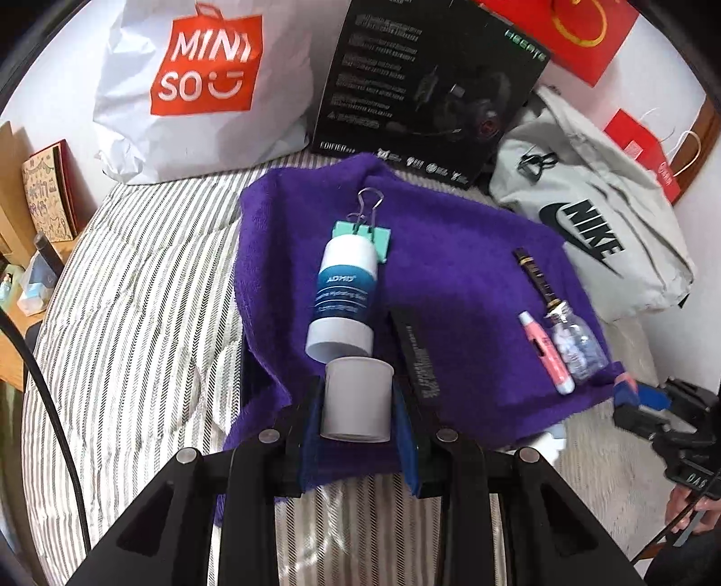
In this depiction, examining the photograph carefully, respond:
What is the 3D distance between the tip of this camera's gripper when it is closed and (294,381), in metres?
0.039

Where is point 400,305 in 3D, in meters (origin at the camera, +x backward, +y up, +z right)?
(-0.195, 0.005, 0.031)

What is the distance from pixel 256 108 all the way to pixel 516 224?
0.919 feet

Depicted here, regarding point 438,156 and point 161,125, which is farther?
point 438,156

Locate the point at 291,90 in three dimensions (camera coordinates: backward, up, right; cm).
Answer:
(-18.1, 19.6, -5.7)

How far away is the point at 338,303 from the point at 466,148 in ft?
0.866

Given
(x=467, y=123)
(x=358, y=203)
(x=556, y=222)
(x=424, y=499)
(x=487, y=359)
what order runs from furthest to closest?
(x=556, y=222)
(x=467, y=123)
(x=358, y=203)
(x=487, y=359)
(x=424, y=499)

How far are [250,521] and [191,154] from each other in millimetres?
263

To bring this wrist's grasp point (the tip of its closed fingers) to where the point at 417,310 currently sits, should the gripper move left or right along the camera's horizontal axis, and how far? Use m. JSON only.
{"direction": "right", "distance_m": 0.044}

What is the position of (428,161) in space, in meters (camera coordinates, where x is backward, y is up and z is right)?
(-0.286, 0.181, 0.086)

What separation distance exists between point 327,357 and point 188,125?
209 mm

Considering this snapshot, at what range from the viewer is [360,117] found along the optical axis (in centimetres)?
23.6

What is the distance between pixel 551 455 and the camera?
14.2cm

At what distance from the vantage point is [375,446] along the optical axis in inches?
5.56

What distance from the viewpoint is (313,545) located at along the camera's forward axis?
0.365ft

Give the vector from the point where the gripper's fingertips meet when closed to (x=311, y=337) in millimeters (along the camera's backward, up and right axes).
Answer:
(-11, 22, -23)

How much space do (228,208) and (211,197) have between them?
0.083 ft

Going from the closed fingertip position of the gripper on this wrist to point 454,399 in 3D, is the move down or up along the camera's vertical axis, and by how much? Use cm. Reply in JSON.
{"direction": "down", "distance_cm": 2.3}

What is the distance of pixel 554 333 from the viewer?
21.7cm

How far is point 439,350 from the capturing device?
0.185 m

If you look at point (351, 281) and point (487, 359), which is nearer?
point (351, 281)

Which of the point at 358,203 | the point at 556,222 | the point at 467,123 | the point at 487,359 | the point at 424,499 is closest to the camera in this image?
the point at 424,499

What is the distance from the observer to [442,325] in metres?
0.197

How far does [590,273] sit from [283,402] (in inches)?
14.96

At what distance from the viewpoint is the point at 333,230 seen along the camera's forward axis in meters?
0.201

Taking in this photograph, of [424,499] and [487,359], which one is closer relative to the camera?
[424,499]

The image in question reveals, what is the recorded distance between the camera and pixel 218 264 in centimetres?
18.2
